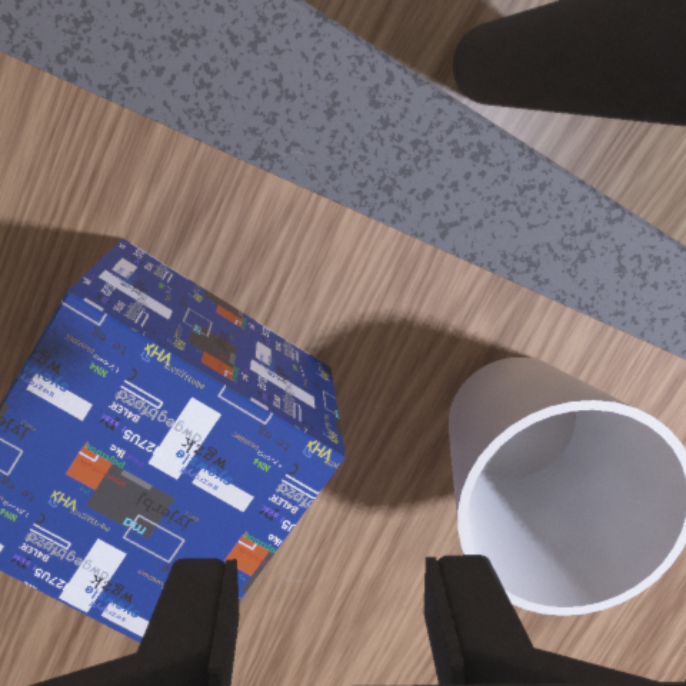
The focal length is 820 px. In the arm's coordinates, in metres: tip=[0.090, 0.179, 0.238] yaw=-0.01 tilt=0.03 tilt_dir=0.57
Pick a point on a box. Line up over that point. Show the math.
Box: at (145, 445)
Where the gripper would land: (305, 310)
Error right in the image ≈ -0.050 m
Error up in the image ≈ -0.016 m
Image right, in the arm's axes = (cos(yaw), sin(yaw)) = (cos(-0.01), sin(-0.01)) = (1.000, -0.010)
Image up, in the arm's axes = (-sin(yaw), cos(yaw)) = (0.010, 1.000)
Move = error right × image right + error up × image up = -0.050 × (1.000, -0.010) + (-0.016) × (0.010, 1.000) = (-0.050, -0.015) m
New position = tip + move = (0.090, 0.179) + (-0.050, -0.015) = (0.040, 0.164) m
Length of the move = √((-0.050)² + (-0.015)²) = 0.052 m
Lined up before the move (within 0.02 m)? 0.052 ≥ 0.02, so no
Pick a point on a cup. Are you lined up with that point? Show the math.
Cup: at (566, 488)
Where the gripper would land: (305, 310)
Error right in the image ≈ 0.100 m
Error up in the image ≈ -0.067 m
Image right, in the arm's axes = (cos(yaw), sin(yaw)) = (cos(-0.01), sin(-0.01)) = (1.000, -0.010)
Image up, in the arm's axes = (-sin(yaw), cos(yaw)) = (0.010, 1.000)
Move = error right × image right + error up × image up = 0.100 × (1.000, -0.010) + (-0.067) × (0.010, 1.000) = (0.099, -0.068) m
New position = tip + move = (0.090, 0.179) + (0.099, -0.068) = (0.189, 0.111) m
Length of the move = √(0.099² + (-0.068)²) = 0.120 m
Lined up (within 0.02 m)? 0.120 ≥ 0.02, so no
